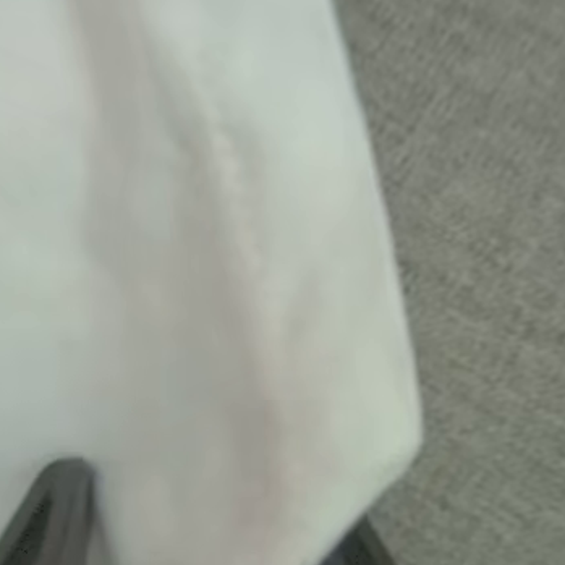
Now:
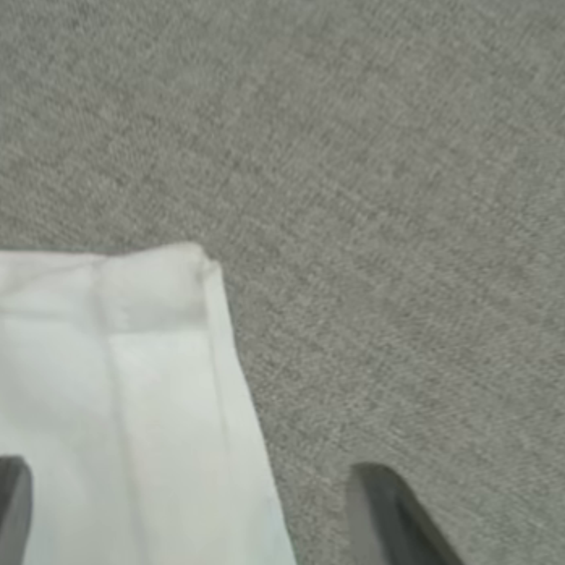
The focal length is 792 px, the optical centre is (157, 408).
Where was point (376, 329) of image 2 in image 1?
out of view
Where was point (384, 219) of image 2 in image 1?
out of view
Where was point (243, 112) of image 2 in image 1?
[548, 235]
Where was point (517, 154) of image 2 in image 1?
out of view
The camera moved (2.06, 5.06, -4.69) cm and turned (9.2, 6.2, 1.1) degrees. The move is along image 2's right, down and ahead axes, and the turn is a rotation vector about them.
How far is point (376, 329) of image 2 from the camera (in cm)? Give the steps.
Match in image 1: out of view, so can't triangulate
Depth by eye: about 14.5 cm
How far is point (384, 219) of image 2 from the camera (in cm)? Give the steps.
Match in image 1: out of view, so can't triangulate
Depth by eye: about 15.0 cm
